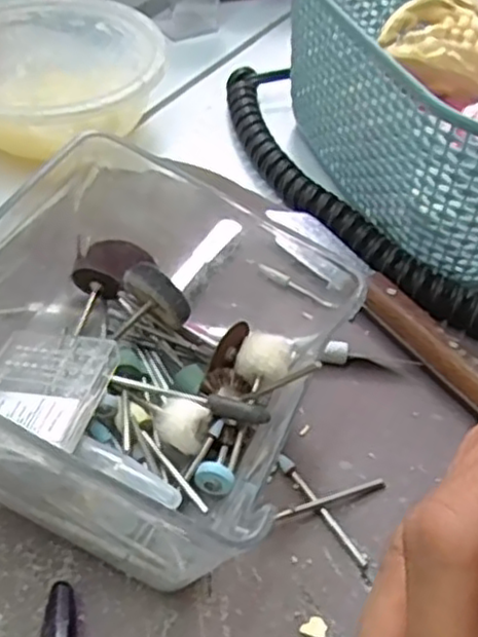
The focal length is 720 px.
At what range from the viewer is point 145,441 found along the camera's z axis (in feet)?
0.708

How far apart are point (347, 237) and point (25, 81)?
15.4 centimetres

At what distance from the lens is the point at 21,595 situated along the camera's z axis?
0.203 meters

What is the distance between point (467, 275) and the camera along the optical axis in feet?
0.932

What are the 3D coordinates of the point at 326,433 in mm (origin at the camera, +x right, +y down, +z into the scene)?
(30, 39, 244)

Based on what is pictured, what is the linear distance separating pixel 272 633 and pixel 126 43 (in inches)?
10.18

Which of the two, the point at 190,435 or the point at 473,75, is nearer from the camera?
the point at 190,435

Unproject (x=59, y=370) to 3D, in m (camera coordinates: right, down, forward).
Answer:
(-0.053, 0.015, 0.214)

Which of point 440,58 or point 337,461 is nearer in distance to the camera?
point 337,461

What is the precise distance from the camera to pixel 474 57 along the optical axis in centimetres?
32.6

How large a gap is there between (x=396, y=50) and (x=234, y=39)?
13.1cm

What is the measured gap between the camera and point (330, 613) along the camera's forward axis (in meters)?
0.204

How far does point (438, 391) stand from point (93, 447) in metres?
0.124

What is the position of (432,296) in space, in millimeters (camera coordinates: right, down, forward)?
(75, -9, 278)

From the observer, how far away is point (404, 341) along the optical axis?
10.33 inches

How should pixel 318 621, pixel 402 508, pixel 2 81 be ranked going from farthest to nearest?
pixel 2 81 → pixel 402 508 → pixel 318 621

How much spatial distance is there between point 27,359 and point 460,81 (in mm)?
237

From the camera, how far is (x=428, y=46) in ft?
1.043

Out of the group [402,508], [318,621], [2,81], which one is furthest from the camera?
[2,81]

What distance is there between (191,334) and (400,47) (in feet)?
0.571

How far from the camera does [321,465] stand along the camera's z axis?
23.5 cm

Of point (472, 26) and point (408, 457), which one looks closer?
point (408, 457)

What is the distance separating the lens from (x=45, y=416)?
0.654 feet
